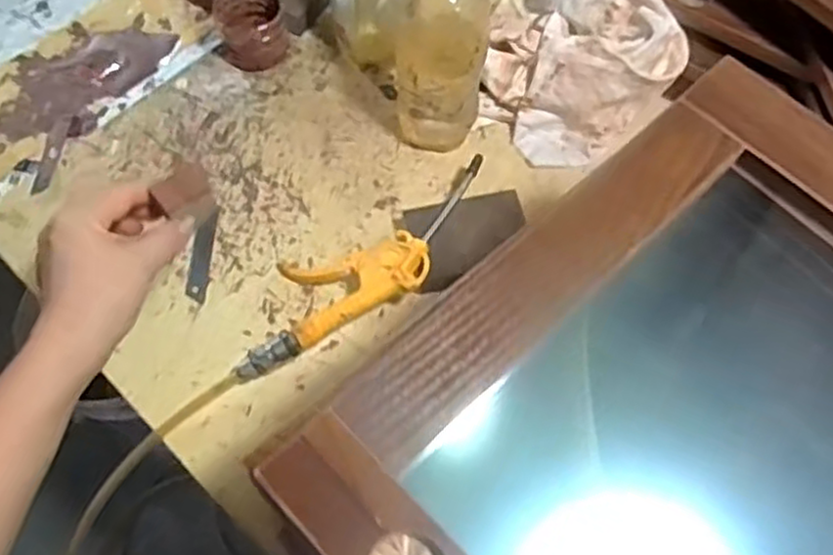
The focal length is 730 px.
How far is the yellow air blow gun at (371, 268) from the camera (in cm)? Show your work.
Edge pixels: (232, 380), (482, 156)
True size ≈ 27.2 cm
Size in the image = √((482 − 232)² + (380 − 156)²) = 336 px
Depth = focal length × true size ÷ size in the image = 730 × 27.2 ÷ 336 = 59.1 cm
